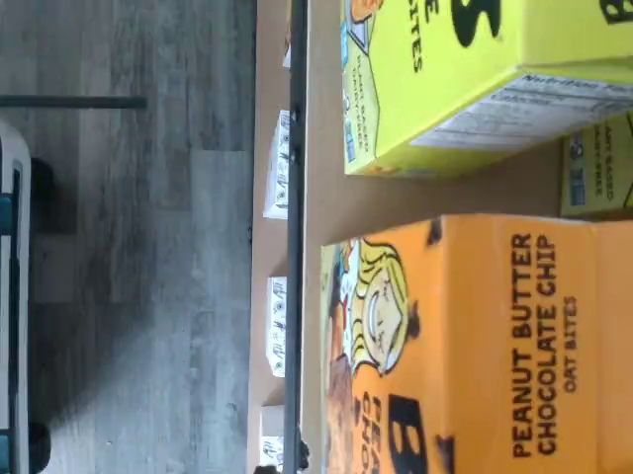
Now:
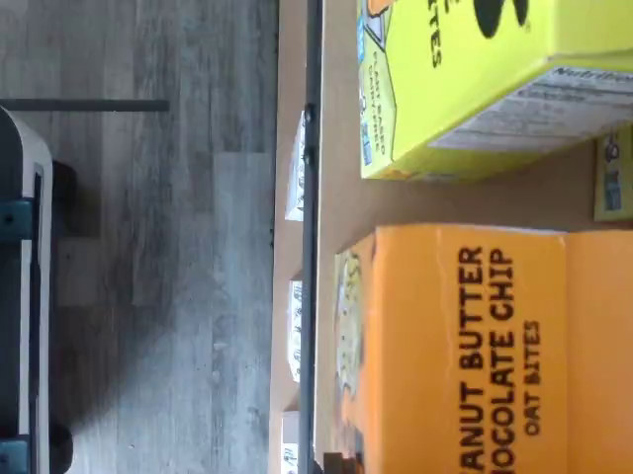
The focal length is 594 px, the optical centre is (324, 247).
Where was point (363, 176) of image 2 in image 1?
[346, 172]
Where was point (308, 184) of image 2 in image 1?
[293, 180]
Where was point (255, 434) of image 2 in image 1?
[233, 428]
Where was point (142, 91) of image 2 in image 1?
[119, 88]
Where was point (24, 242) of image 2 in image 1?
[4, 238]
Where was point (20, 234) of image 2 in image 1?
[1, 230]
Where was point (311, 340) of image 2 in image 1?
[297, 331]
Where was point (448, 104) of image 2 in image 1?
[428, 105]
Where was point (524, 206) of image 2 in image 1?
[496, 202]
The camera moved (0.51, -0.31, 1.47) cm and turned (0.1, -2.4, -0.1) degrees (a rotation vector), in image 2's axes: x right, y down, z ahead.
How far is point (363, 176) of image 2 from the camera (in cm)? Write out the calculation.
Match in image 1: (346, 172)
Lens distortion: small
With the camera's turn undone = (346, 172) rotated by (-0.1, 2.4, 0.1) degrees = (371, 173)
Parallax in x = 371 - 363 = 8 px, too small to triangulate
Depth by eye ≈ 25.5 cm
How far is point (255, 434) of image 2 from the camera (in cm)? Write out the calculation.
Match in image 1: (233, 428)
Lens distortion: small
With the camera's turn undone = (233, 428) rotated by (-0.1, 2.4, 0.1) degrees = (258, 428)
Parallax in y = 428 - 434 = -6 px, too small to triangulate
Depth by eye ≈ 95.6 cm
